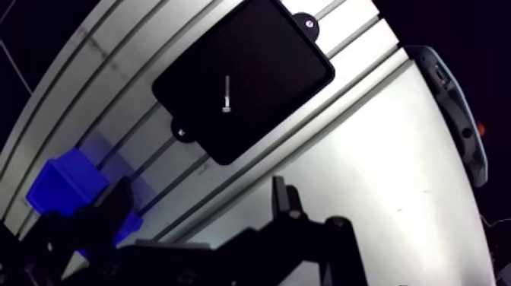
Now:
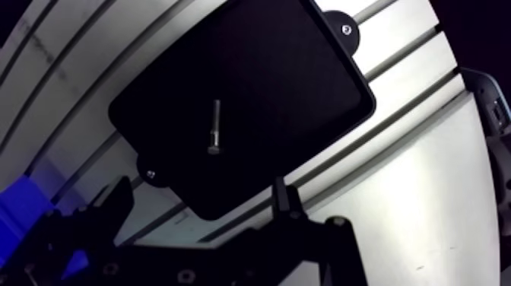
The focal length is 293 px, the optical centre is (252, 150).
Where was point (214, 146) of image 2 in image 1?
[226, 107]
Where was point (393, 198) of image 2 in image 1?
[362, 143]
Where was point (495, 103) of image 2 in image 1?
[436, 66]
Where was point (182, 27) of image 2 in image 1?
[202, 29]
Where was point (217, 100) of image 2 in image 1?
[227, 76]
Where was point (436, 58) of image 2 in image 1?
[380, 37]
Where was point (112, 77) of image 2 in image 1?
[154, 65]
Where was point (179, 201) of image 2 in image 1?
[202, 154]
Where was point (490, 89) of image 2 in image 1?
[430, 56]
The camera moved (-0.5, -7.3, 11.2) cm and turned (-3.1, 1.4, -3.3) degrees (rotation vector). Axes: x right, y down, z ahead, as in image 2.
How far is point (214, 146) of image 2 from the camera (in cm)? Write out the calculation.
Same point in image 1: (226, 107)
Lens distortion: small
With the camera's turn undone = (226, 107) rotated by (3.1, -1.4, 3.3) degrees = (221, 89)
Shift in y = 89 − 146 = -57 px
Pixels from centre = 89 − 150 = -61 px
Depth = (focal length × move down − pixels from centre × move ahead) ÷ shift = (293 × (-7.3) − (-61) × 11.2) ÷ (-57) = (-2138.9 − (-683.2)) ÷ (-57) = -1455.7 ÷ (-57) = 25.5 cm
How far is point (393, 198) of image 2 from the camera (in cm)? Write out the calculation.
Same point in image 1: (362, 143)
Lens distortion: too large to triangulate
Depth ≈ 28.5 cm
